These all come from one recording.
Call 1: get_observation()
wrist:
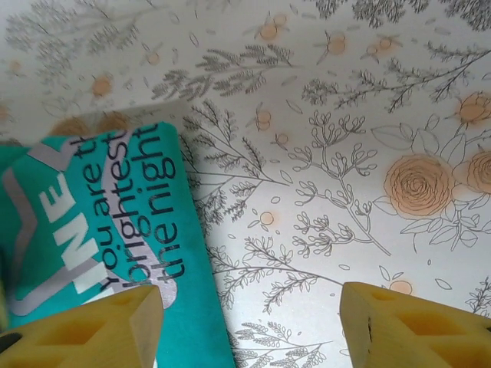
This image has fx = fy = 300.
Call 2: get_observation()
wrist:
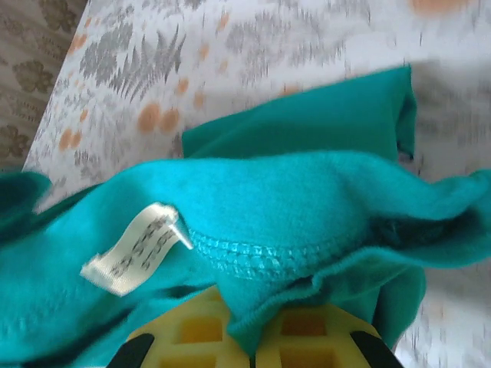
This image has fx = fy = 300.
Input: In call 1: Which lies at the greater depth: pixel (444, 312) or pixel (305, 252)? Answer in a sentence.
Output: Pixel (305, 252) lies farther out.
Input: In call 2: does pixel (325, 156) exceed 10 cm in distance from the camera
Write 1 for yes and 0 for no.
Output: 0
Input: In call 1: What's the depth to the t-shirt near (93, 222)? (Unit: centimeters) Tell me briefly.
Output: Close to 19.0 cm.
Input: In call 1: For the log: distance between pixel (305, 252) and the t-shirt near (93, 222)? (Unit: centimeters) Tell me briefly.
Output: Around 13.8 cm.
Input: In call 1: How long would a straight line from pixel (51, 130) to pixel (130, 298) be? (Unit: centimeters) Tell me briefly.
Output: roughly 22.4 cm
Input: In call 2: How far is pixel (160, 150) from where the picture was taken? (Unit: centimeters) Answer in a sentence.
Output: It's 31.4 cm away.
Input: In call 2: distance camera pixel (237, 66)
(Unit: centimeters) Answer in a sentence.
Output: I'd estimate 27.7 cm.
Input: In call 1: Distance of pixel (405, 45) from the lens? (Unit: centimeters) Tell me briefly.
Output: Roughly 18.7 cm from the viewpoint.
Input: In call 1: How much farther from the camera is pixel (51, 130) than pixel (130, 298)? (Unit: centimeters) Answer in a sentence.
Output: It's 16.5 cm farther away.
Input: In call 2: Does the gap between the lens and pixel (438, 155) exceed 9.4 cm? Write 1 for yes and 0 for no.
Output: 1
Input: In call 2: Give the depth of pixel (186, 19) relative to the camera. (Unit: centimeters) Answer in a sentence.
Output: The camera is 34.9 cm from pixel (186, 19).
